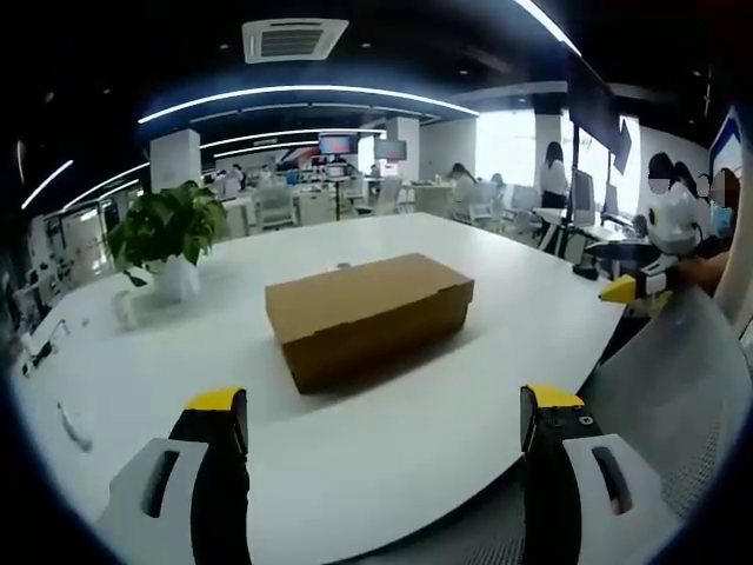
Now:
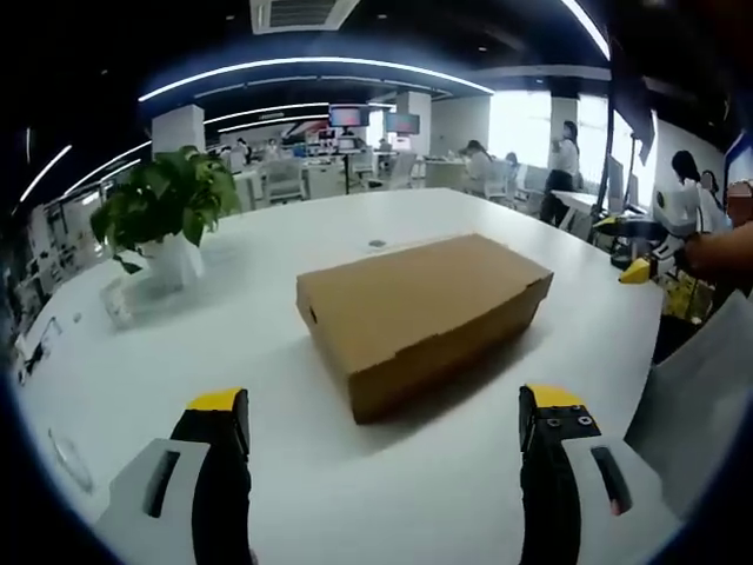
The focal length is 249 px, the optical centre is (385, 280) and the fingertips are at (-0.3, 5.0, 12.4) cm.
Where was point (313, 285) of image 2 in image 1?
[275, 292]
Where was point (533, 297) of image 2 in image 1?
[457, 301]
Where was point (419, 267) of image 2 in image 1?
[355, 279]
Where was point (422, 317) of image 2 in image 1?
[343, 311]
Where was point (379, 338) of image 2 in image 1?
[311, 324]
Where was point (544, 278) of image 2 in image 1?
[460, 284]
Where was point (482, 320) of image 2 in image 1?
[394, 315]
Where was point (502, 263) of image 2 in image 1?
[428, 273]
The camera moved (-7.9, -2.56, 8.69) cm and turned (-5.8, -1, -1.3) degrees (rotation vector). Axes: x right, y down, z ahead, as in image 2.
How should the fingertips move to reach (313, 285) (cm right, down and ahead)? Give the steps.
Same point in image 1: (275, 292)
Lens distortion: too large to triangulate
Depth by eye ≈ 25.8 cm
Right of the camera ≈ -7.7 cm
Down from the camera ≈ 0.6 cm
From the fingertips = (right, down, depth) − fingertips = (-7.7, 0.6, 25.8) − (-0.3, 5.0, 12.4) = (-7.4, -4.4, 13.4) cm
If I closed now, would that point be between the fingertips? no
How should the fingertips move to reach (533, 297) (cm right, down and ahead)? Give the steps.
Same point in image 1: (457, 301)
Lens distortion: too large to triangulate
Depth by eye ≈ 27.8 cm
Right of the camera ≈ 19.0 cm
Down from the camera ≈ 2.2 cm
From the fingertips = (right, down, depth) − fingertips = (19.0, 2.2, 27.8) − (-0.3, 5.0, 12.4) = (19.3, -2.8, 15.4) cm
If I closed now, would that point be between the fingertips? no
